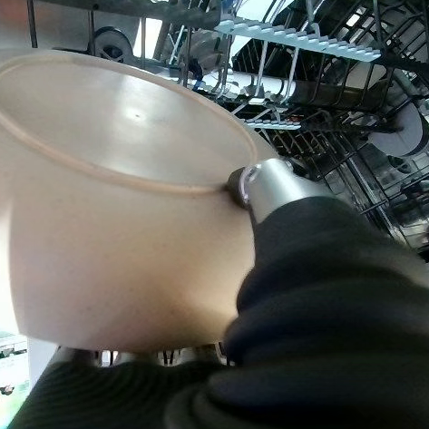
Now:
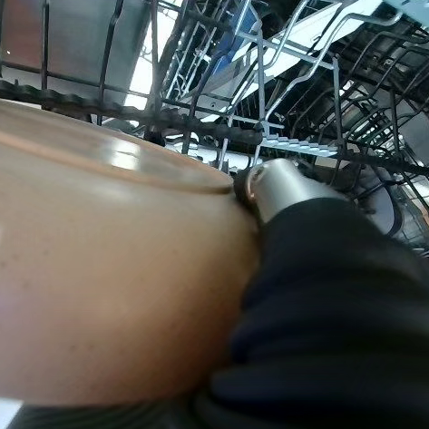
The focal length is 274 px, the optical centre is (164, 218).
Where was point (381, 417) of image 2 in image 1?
on the gripper
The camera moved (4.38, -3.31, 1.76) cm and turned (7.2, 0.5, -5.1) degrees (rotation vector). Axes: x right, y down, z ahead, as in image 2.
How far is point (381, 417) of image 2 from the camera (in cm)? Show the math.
Match in image 1: it moves with the camera, so can't triangulate
Estimated depth ≈ 4.0 cm
